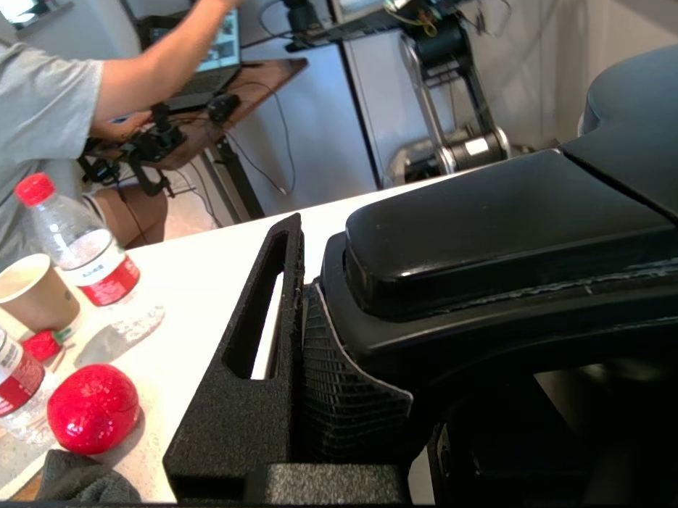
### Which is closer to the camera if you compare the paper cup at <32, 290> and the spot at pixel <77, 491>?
the spot at pixel <77, 491>

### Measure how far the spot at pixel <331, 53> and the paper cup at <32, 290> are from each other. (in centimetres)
135.6cm

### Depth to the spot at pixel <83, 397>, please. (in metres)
0.403m

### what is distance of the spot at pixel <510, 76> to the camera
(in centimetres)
156.3cm

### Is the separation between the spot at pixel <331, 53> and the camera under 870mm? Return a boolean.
false

